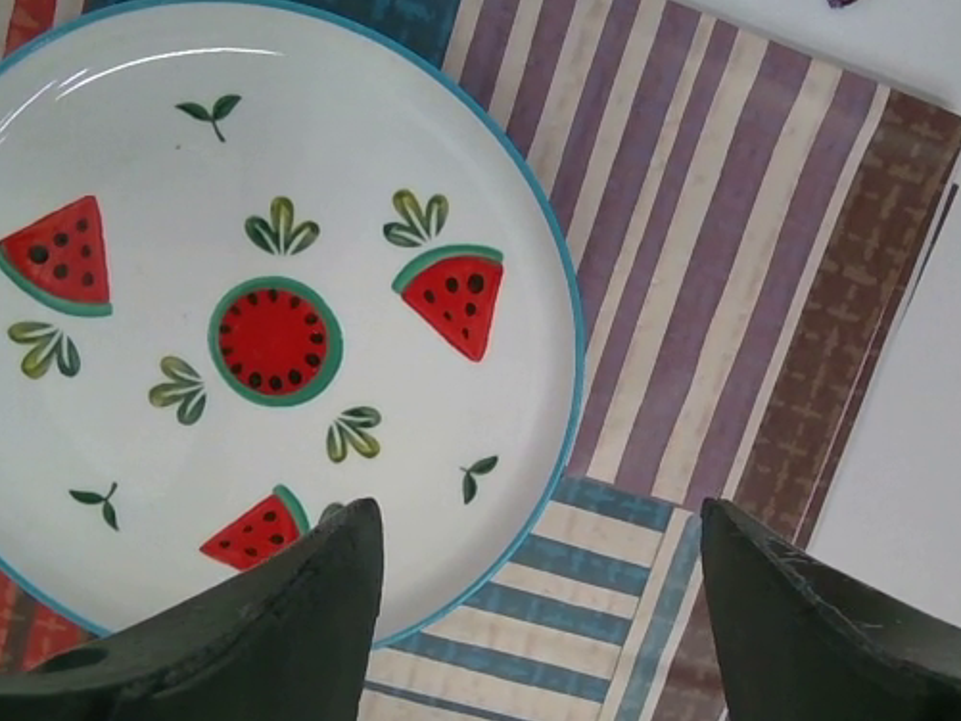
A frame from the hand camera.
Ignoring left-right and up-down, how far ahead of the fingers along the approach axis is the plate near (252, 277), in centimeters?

Measured along the approach axis, the fingertips are short of the plate by 10.7 centimetres.

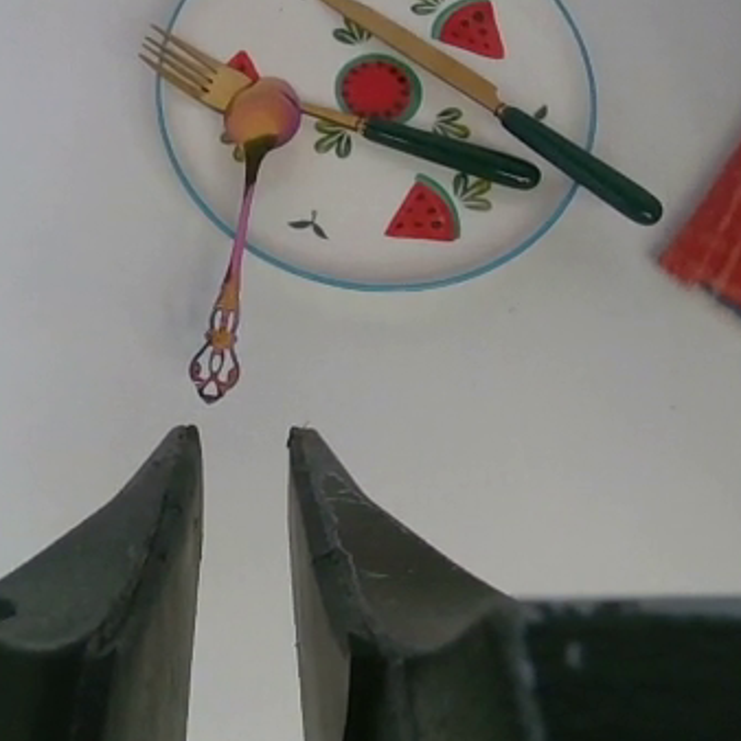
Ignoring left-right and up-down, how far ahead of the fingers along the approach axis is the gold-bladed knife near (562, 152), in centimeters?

Measured along the approach axis, the fingertips are short of the gold-bladed knife by 22.9 centimetres.

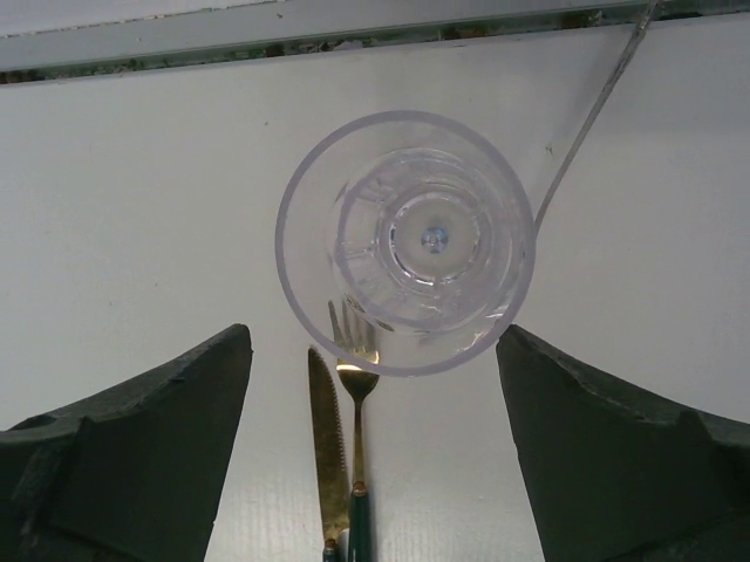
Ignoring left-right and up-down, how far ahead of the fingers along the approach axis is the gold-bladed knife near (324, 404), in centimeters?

Measured along the approach axis, the fingertips are short of the gold-bladed knife by 2.7 centimetres.

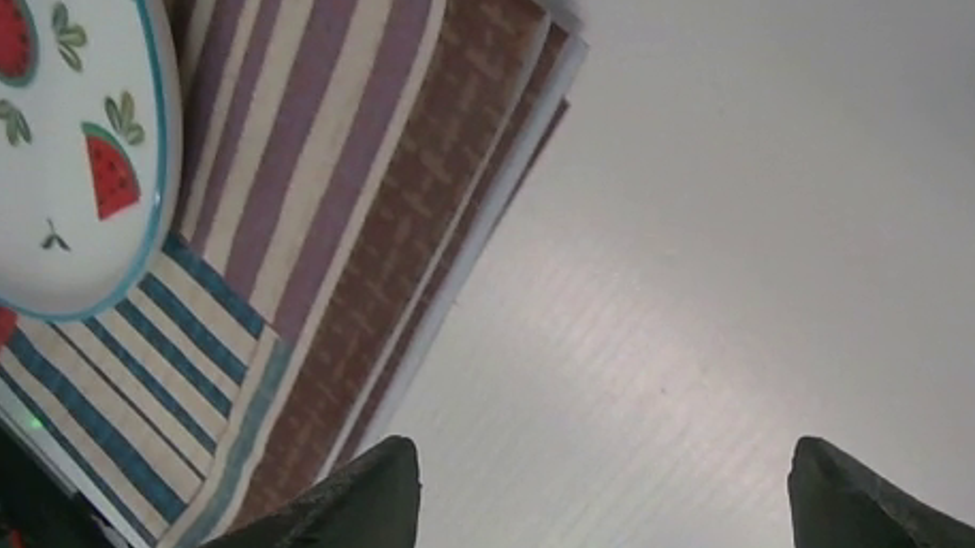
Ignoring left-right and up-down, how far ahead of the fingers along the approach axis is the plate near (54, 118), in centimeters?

Measured along the approach axis, the fingertips are short of the plate by 18.4 centimetres.

